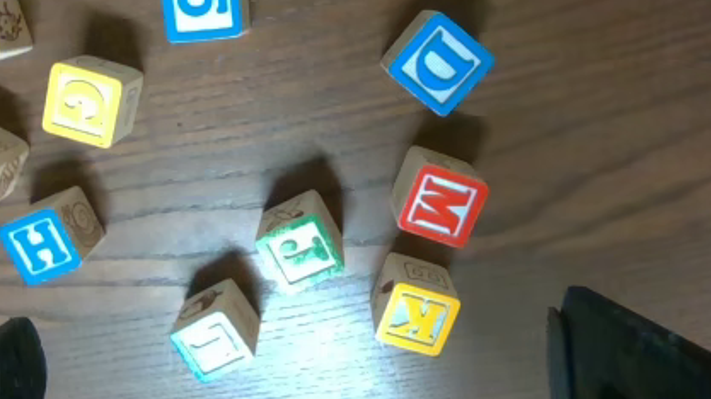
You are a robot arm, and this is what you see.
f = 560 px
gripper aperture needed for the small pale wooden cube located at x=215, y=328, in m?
It measures about 0.040 m.

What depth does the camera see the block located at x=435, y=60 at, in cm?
Estimated at 21.4 cm.

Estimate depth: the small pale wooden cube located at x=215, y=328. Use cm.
Maybe 25.2 cm.

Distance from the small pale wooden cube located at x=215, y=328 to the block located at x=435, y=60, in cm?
Approximately 15.1 cm.

